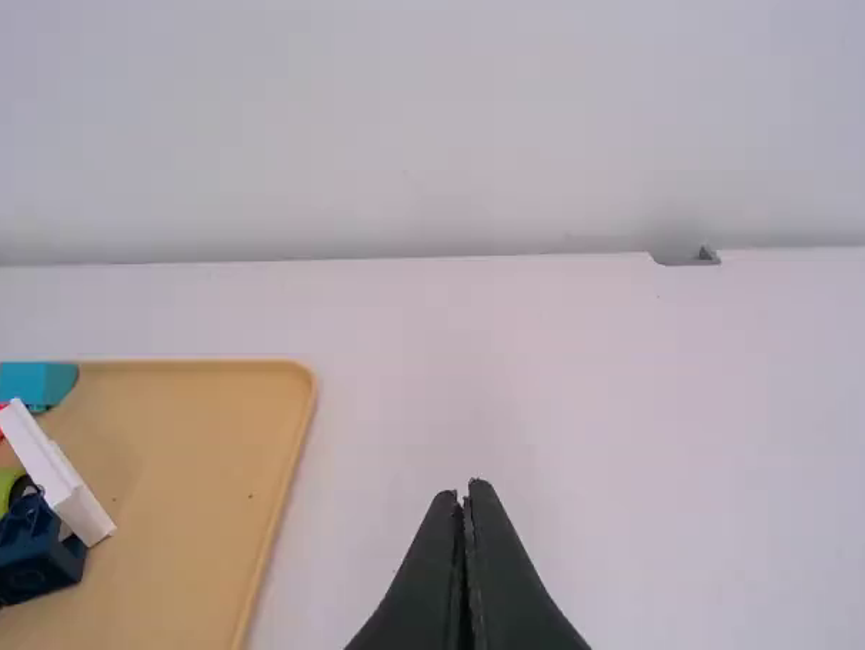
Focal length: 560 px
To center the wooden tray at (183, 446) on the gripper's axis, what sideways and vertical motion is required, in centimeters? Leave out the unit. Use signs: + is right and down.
[-17.5, 15.7]
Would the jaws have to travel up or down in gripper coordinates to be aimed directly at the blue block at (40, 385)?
down
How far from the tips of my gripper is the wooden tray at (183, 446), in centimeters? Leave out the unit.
31.3
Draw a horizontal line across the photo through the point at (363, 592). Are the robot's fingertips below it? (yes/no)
no
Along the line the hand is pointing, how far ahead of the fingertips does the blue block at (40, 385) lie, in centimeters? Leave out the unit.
24.3
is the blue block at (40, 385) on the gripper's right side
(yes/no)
no
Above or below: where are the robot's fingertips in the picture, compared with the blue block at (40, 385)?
below
